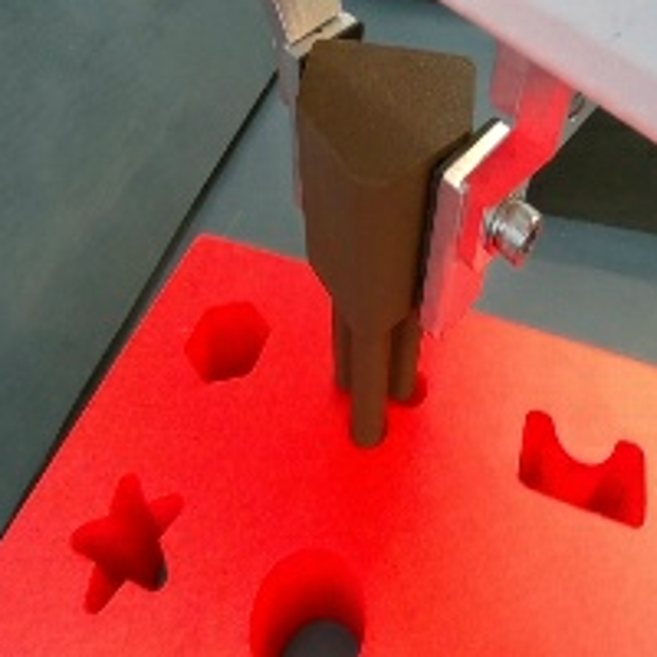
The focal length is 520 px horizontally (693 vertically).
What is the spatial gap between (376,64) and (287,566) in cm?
12.0

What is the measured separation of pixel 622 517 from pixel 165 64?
0.33 m

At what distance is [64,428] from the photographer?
258 millimetres

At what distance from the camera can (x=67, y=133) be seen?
29.2cm

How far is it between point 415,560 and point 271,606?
0.05m

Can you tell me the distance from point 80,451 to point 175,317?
0.06 meters

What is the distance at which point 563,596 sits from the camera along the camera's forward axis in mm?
153

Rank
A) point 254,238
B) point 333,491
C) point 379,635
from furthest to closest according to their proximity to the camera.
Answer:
point 254,238
point 333,491
point 379,635

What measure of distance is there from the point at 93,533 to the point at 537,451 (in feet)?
0.54

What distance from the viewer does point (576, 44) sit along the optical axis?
0.07 m

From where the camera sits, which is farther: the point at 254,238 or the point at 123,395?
the point at 254,238

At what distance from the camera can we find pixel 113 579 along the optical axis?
0.620 feet

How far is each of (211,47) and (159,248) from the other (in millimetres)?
136

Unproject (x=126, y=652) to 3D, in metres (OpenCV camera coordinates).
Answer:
(-0.061, 0.074, 0.156)

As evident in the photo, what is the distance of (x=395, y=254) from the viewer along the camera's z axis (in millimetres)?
115

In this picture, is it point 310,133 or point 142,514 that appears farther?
point 142,514

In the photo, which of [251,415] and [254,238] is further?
[254,238]

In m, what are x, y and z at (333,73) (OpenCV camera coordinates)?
(0.001, -0.043, 0.117)

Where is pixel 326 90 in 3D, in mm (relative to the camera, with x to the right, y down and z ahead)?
(0, -39, 114)

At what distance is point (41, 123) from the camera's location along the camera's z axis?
0.28 m

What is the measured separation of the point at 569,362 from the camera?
19.8 centimetres

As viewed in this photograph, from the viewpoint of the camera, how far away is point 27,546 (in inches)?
6.96

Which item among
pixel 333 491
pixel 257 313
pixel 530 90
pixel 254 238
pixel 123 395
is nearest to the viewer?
pixel 530 90
